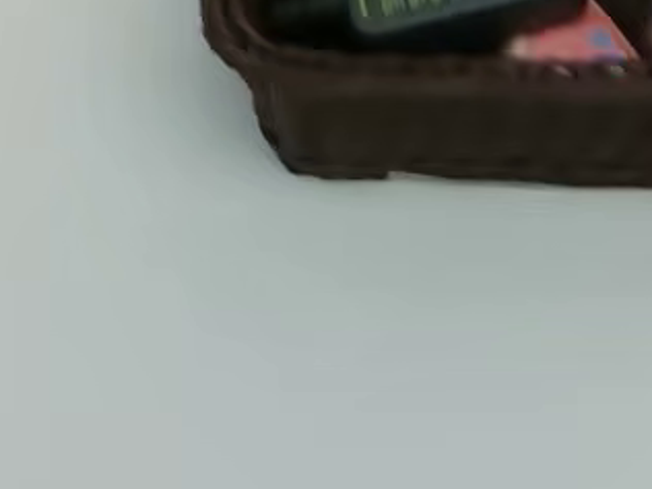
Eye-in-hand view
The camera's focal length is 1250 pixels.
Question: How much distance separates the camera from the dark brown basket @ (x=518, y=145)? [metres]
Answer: 0.517 metres.

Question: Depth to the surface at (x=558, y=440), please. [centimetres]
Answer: 49.7 centimetres.

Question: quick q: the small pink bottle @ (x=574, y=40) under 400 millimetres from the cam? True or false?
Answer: False.

